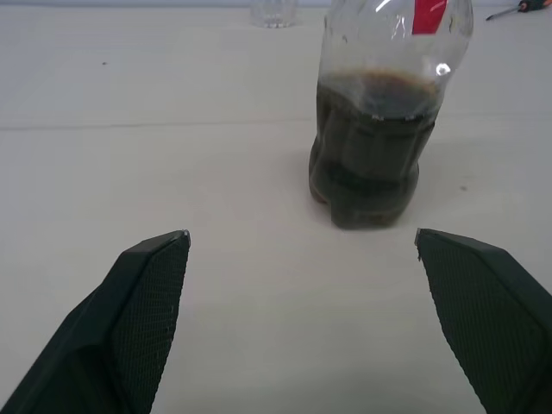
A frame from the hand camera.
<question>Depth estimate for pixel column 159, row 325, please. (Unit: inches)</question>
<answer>3.0 inches</answer>
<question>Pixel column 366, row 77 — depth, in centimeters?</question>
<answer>15.3 centimeters</answer>
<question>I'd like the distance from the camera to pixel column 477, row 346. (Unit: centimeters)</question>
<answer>7.4 centimeters</answer>
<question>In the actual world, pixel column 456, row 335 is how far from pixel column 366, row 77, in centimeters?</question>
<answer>11.5 centimeters</answer>
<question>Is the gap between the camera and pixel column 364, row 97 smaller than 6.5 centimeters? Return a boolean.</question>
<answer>false</answer>
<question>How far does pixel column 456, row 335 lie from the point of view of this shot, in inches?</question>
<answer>3.2 inches</answer>
